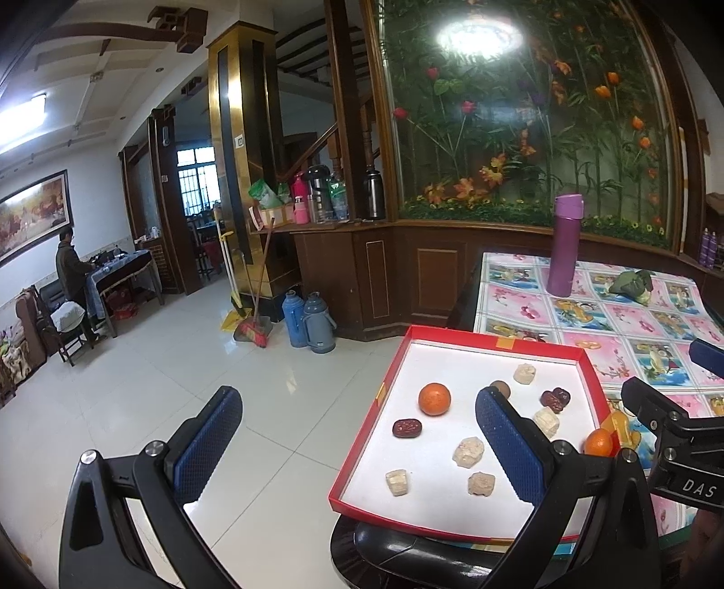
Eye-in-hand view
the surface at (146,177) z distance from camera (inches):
113.2
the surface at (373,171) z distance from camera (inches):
60.4
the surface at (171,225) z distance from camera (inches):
108.4
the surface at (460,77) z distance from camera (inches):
39.8
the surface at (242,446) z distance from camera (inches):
43.3
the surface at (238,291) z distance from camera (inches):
86.6
